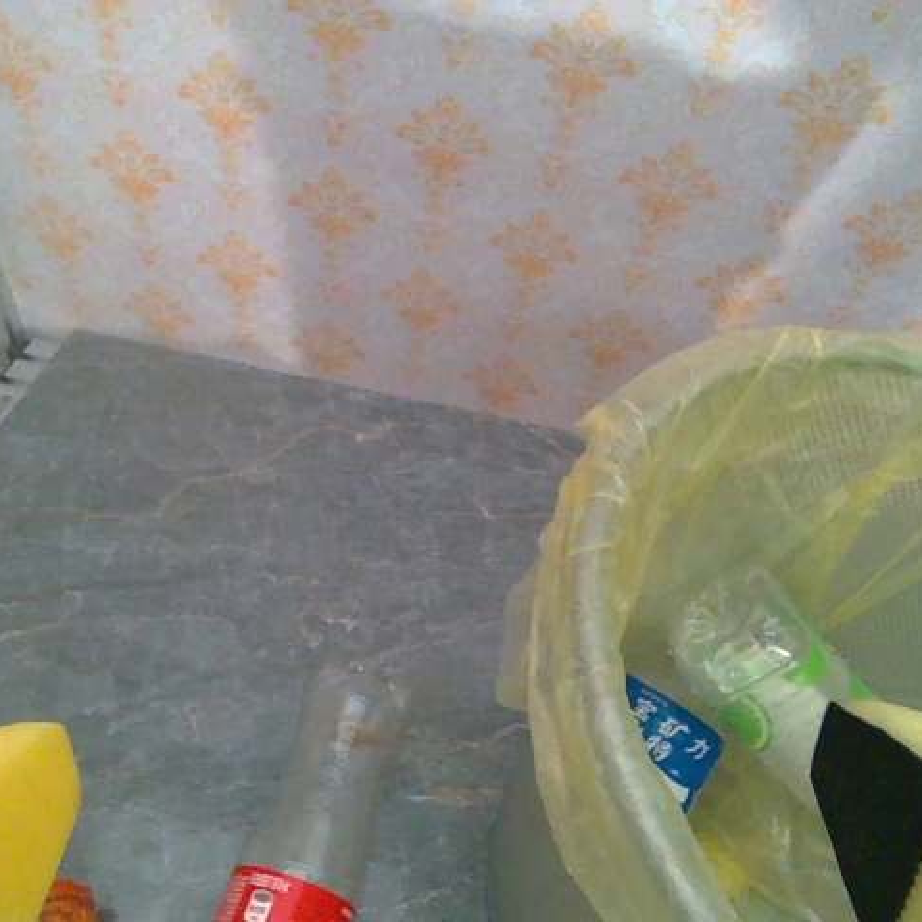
**Question:** Which gripper side, left or right, should face the red-labelled bottle located at [302, 863] for a sideways push, as the camera sees it?
**Answer:** left

**Question:** Would nudging the camera rightward bring the red-labelled bottle located at [302, 863] closer to the middle of the view?
**Answer:** no

